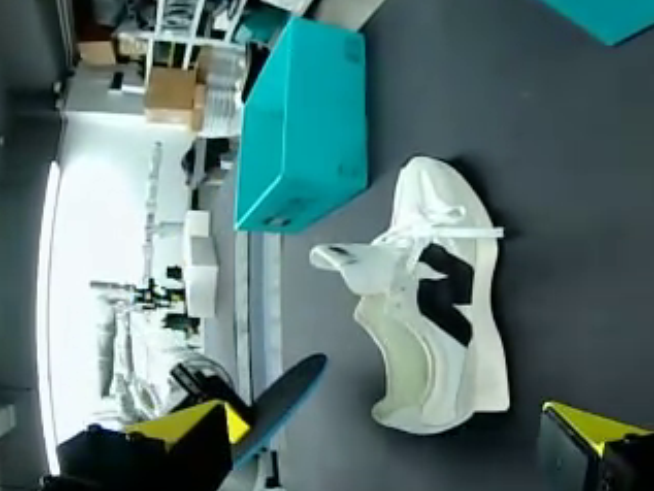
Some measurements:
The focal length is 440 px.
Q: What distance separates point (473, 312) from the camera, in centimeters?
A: 38.6 centimeters.
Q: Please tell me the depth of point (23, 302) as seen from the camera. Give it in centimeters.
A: 391.3 centimeters.
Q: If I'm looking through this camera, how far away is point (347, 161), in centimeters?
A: 65.7 centimeters.
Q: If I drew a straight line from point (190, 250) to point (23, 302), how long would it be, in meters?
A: 3.125 meters.
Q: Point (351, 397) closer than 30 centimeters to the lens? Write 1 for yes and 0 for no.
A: 0
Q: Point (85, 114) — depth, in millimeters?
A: 4455 millimeters.
